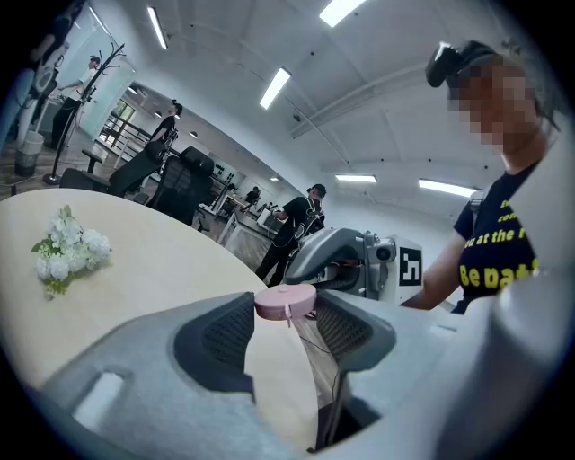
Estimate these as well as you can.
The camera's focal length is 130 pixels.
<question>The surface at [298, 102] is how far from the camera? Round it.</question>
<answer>Around 2.5 m.</answer>
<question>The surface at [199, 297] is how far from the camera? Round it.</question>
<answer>Around 0.3 m.</answer>
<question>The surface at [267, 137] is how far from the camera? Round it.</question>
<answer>Around 3.5 m.</answer>
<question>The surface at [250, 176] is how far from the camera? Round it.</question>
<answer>Around 4.3 m.</answer>
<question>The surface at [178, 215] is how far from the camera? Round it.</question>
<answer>Around 1.1 m.</answer>
